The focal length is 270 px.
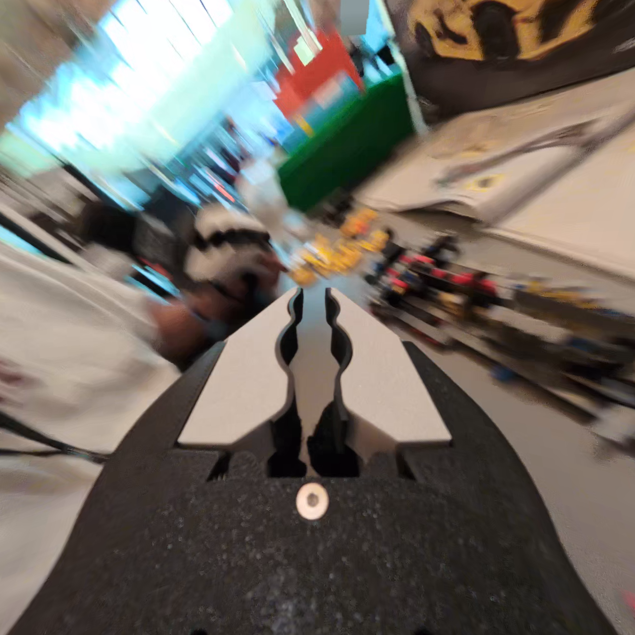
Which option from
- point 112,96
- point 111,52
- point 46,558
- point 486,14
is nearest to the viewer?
point 46,558

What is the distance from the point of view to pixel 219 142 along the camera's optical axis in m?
4.14

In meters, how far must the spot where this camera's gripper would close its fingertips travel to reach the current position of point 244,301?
0.18

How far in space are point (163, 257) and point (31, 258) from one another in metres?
0.18

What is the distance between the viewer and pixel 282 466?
190mm

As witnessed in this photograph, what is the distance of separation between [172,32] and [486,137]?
216.43 inches

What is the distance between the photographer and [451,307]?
0.616 ft

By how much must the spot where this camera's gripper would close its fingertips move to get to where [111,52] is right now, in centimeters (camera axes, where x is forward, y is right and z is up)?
(345.3, -278.5, 357.2)

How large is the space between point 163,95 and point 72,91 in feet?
3.87

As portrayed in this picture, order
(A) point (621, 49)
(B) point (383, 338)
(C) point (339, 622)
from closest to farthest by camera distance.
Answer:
(C) point (339, 622) → (B) point (383, 338) → (A) point (621, 49)

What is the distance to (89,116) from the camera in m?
3.91

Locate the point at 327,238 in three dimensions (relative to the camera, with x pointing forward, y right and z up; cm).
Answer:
(42.5, 1.6, 12.6)

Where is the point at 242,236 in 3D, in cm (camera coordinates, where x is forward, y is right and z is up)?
(20.4, -5.7, 6.2)

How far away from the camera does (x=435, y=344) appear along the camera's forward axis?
0.640 ft

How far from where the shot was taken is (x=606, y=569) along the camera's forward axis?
98 mm

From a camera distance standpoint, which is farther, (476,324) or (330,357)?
(330,357)

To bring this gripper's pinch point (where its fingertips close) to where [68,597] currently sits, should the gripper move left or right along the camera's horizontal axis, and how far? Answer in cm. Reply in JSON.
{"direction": "left", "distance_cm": 3.8}

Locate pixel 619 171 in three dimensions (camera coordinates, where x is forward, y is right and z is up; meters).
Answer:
(0.192, 0.217, 0.105)

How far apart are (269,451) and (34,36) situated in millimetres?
6038

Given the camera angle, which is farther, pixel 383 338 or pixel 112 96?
pixel 112 96

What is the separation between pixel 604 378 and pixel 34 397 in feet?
1.31

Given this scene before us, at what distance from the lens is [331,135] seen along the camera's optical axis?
1.577ft

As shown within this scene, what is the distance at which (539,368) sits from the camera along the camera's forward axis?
14.2cm

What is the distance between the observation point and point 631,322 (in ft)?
0.37

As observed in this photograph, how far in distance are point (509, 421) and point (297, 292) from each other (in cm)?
13.1

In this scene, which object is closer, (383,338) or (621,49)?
(383,338)

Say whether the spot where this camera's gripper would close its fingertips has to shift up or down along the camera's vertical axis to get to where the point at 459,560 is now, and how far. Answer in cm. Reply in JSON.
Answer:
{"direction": "down", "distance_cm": 5.4}
